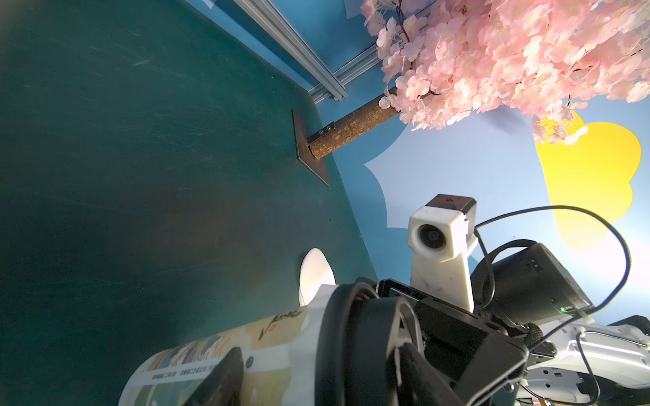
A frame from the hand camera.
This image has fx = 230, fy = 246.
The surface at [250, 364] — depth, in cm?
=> 8.7 centimetres
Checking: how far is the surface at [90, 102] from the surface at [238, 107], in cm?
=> 17.4 centimetres
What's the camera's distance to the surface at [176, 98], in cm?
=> 23.6 centimetres
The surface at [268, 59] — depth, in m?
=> 0.479 metres
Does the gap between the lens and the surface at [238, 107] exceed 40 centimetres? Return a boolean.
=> False
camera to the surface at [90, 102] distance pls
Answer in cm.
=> 16.9 centimetres
